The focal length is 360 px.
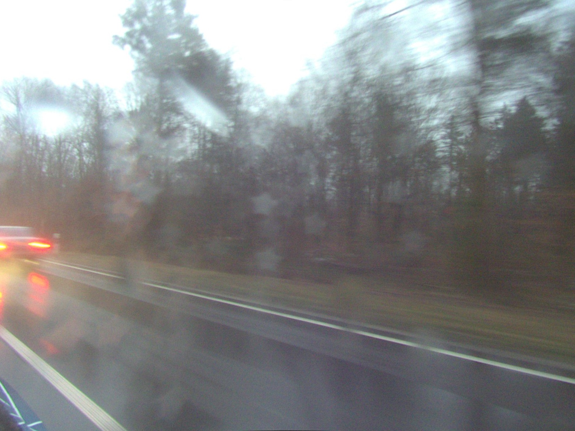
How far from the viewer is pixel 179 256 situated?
1727 cm

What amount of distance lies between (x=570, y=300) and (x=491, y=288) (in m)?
3.27

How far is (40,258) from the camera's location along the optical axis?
36.8 ft

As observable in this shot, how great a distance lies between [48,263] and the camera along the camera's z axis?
37.3 feet

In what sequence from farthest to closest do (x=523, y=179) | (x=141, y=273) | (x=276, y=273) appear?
(x=523, y=179) → (x=276, y=273) → (x=141, y=273)

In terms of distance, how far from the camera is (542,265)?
8080 millimetres

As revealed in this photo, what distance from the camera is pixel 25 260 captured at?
35.8 feet

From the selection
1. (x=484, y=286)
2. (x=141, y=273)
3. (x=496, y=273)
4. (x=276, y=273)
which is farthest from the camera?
(x=276, y=273)

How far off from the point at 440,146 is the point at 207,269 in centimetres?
1051

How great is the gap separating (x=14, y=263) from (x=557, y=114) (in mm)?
15101

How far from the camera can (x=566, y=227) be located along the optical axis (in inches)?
516

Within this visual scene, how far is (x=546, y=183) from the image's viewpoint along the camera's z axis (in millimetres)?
13591

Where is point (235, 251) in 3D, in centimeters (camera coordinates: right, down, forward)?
(-264, 177, 1810)

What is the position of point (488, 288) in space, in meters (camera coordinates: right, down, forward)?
(5.79, 2.04, 10.30)

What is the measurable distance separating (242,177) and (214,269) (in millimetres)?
10156

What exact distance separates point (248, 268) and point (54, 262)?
256 inches

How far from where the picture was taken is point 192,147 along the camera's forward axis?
2920cm

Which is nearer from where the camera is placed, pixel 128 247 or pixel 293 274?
pixel 293 274

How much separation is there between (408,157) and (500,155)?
2.45 metres

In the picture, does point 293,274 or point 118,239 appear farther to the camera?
point 118,239

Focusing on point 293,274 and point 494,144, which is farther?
point 293,274

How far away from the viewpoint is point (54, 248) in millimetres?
11543

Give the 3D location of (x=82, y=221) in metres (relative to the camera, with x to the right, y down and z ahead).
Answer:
(-15.58, 0.48, 27.36)
